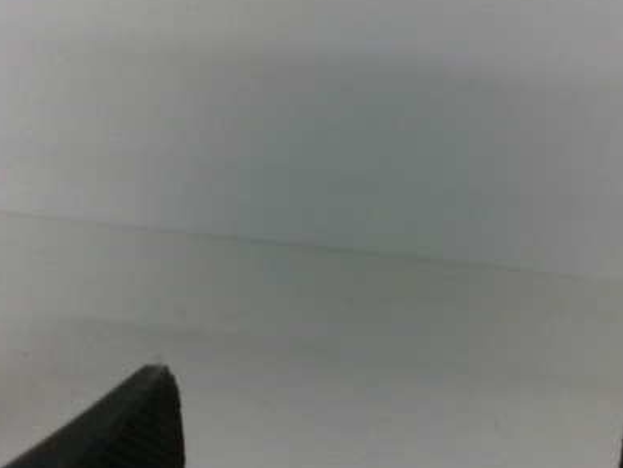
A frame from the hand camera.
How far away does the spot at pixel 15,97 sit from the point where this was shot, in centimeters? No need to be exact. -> About 67 centimeters
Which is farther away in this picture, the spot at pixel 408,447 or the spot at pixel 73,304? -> The spot at pixel 73,304
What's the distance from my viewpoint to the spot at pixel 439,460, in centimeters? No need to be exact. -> About 41 centimeters
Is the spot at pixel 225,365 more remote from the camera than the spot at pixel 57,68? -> No
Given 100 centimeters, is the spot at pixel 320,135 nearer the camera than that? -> Yes
